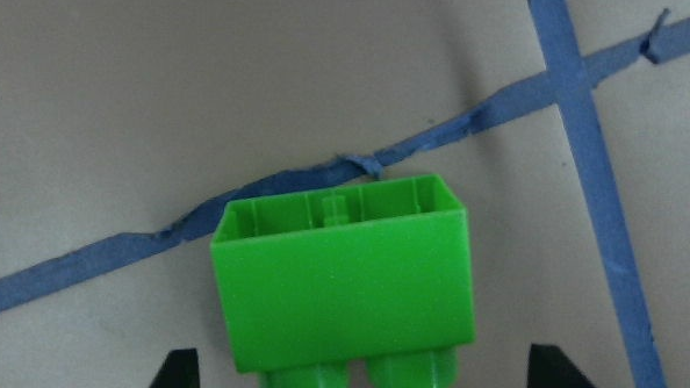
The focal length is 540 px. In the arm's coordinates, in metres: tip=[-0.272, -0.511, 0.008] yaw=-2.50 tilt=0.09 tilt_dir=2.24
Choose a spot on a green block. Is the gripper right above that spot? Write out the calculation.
Green block: at (346, 286)
Where the gripper would land: (361, 363)
Offset right in the picture ≈ -0.005 m
Offset up in the picture ≈ 0.033 m
Picture right, in the arm's axes = (cos(yaw), sin(yaw)) = (cos(-2.50), sin(-2.50)) = (-0.801, -0.598)
Picture up, in the arm's axes = (-sin(yaw), cos(yaw)) = (0.598, -0.801)
Move = offset right × picture right + offset up × picture up = -0.005 × (-0.801, -0.598) + 0.033 × (0.598, -0.801) = (0.024, -0.023) m
New position = tip + move = (-0.272, -0.511) + (0.024, -0.023) = (-0.248, -0.534) m
Length of the move = √(0.024² + (-0.023)²) = 0.033 m
Lined up (within 0.02 m)? 0.033 ≥ 0.02, so no
